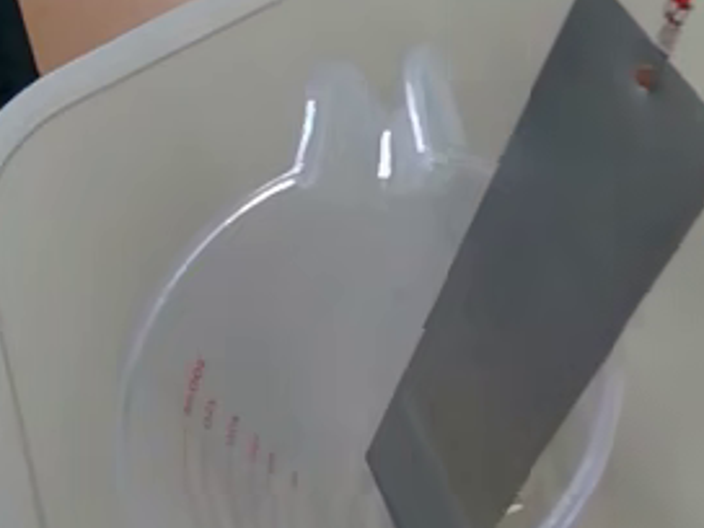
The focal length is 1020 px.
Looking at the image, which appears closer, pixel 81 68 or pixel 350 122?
pixel 350 122

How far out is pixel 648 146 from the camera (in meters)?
0.145

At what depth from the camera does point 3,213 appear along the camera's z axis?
1.095 feet

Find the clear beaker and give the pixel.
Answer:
[223,464]

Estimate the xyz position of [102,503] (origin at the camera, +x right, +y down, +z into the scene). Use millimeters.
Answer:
(-65, 62, 286)

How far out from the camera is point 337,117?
21.5 cm

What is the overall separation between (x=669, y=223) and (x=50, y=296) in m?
0.220

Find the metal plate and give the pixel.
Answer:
(552, 252)

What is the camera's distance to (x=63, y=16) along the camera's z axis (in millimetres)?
670

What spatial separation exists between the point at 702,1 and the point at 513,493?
0.558ft

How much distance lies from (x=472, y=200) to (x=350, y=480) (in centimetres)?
9.2

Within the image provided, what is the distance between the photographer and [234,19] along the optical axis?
1.086 ft

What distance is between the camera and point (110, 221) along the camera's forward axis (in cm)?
32.0

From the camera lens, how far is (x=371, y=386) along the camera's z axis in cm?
26.1

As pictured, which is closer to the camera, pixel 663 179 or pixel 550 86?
pixel 663 179

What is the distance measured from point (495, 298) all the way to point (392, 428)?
6.7 centimetres

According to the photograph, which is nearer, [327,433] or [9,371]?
[327,433]

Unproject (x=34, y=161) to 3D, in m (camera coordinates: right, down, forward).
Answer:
(-0.102, -0.034, 0.338)

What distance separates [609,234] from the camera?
154 mm
